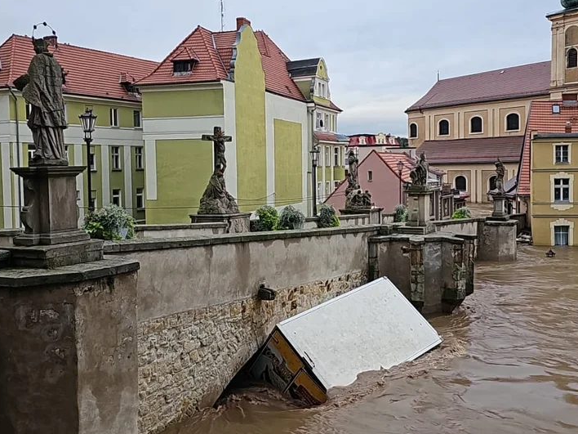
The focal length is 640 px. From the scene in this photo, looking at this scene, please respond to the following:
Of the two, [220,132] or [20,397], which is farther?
[220,132]

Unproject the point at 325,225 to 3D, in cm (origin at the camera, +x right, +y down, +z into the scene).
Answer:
(103, 25, 1798)

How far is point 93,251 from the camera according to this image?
734cm

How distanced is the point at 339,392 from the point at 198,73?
19.7 meters

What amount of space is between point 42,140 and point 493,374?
1020cm

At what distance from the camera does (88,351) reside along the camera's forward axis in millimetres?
6751

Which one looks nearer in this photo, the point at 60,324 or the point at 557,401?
the point at 60,324

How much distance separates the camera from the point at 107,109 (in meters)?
31.7

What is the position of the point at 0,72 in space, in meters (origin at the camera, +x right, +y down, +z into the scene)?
(-12.80, -6.42, 28.35)

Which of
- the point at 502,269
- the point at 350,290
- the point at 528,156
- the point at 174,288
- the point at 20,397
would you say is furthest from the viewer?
the point at 528,156

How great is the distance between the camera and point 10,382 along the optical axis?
6538 mm

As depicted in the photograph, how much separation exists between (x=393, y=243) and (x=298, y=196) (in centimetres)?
1850

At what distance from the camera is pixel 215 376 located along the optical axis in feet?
37.2

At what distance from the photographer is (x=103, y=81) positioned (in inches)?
1266

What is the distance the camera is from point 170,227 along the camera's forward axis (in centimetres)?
1505

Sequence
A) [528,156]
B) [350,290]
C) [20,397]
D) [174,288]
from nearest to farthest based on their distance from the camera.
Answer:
1. [20,397]
2. [174,288]
3. [350,290]
4. [528,156]

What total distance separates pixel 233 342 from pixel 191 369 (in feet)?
4.07

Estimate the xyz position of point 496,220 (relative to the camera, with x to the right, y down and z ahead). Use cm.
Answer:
(1001, 15, 3037)

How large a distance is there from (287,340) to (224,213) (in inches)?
202

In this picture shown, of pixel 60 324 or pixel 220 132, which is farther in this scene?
pixel 220 132

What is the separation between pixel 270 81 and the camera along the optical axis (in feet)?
109

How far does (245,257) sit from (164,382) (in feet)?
9.40

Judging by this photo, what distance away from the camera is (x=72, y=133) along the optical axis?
30606 mm
